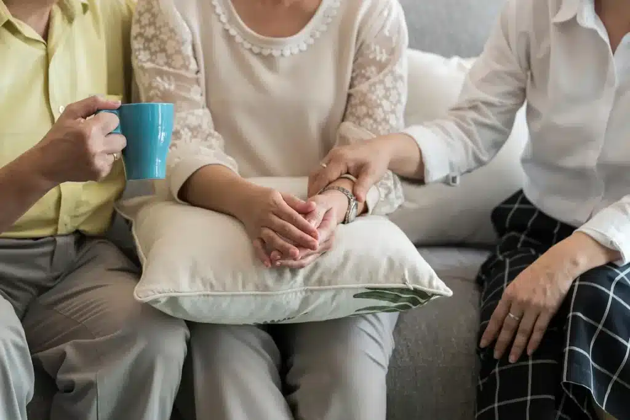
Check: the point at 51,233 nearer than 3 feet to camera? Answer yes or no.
no
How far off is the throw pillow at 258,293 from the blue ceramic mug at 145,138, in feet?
0.8 feet
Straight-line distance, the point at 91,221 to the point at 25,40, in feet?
1.0 feet
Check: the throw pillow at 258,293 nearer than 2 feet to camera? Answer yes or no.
no
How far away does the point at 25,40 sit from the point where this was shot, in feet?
4.8 feet
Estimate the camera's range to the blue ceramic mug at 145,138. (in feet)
4.4 feet
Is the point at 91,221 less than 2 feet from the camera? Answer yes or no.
no
